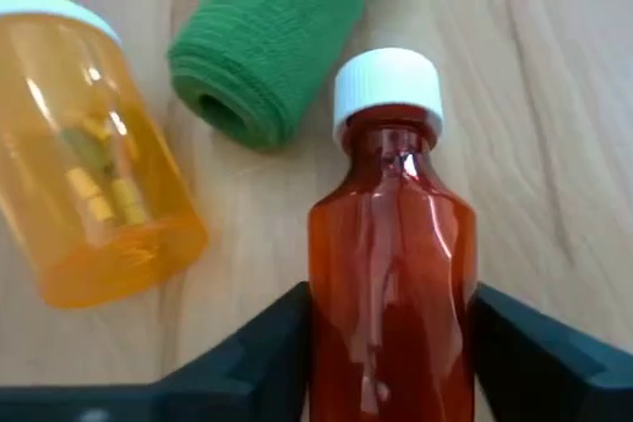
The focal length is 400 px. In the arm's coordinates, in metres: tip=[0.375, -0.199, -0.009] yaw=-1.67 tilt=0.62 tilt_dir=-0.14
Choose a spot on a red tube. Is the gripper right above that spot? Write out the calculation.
Red tube: pixel (389, 281)
Going straight down, the gripper lands at: (383, 292)
Gap right in the image ≈ -0.002 m
Gap up in the image ≈ -0.001 m
Image right, in the arm's axes = (cos(yaw), sin(yaw)) = (cos(-1.67), sin(-1.67)) = (-0.099, -0.995)
Image up, in the arm's axes = (-sin(yaw), cos(yaw)) = (0.995, -0.099)
Move = gap right · image right + gap up · image up = -0.002 · (-0.099, -0.995) + (-0.001) · (0.995, -0.099) = (-0.001, 0.002) m
Goal = tip + move = (0.375, -0.199) + (-0.001, 0.002) = (0.374, -0.197) m
Length of the move = √((-0.001)² + 0.002²) = 0.002 m
Lined up (within 0.02 m)? 0.002 < 0.02, so yes
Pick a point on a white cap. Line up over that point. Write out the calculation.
White cap: pixel (388, 89)
Going straight down, the gripper lands at: (383, 292)
Gap right in the image ≈ -0.001 m
Gap up in the image ≈ 0.044 m
Image right, in the arm's axes = (cos(yaw), sin(yaw)) = (cos(-1.67), sin(-1.67)) = (-0.099, -0.995)
Image up, in the arm's axes = (-sin(yaw), cos(yaw)) = (0.995, -0.099)
Move = gap right · image right + gap up · image up = -0.001 · (-0.099, -0.995) + 0.044 · (0.995, -0.099) = (0.044, -0.003) m
Goal = tip + move = (0.375, -0.199) + (0.044, -0.003) = (0.419, -0.202) m
Length of the move = √(0.044² + (-0.003)²) = 0.044 m
Lined up before the move (within 0.02 m)? 0.044 ≥ 0.02, so no
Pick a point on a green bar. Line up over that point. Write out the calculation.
Green bar: pixel (258, 61)
Going straight down, the gripper lands at: (383, 292)
Gap right in the image ≈ -0.035 m
Gap up in the image ≈ 0.060 m
Image right, in the arm's axes = (cos(yaw), sin(yaw)) = (cos(-1.67), sin(-1.67)) = (-0.099, -0.995)
Image up, in the arm's axes = (-sin(yaw), cos(yaw)) = (0.995, -0.099)
Move = gap right · image right + gap up · image up = -0.035 · (-0.099, -0.995) + 0.060 · (0.995, -0.099) = (0.063, 0.029) m
Goal = tip + move = (0.375, -0.199) + (0.063, 0.029) = (0.438, -0.170) m
Length of the move = √(0.063² + 0.029²) = 0.069 m
Lined up before the move (within 0.02 m)? 0.069 ≥ 0.02, so no
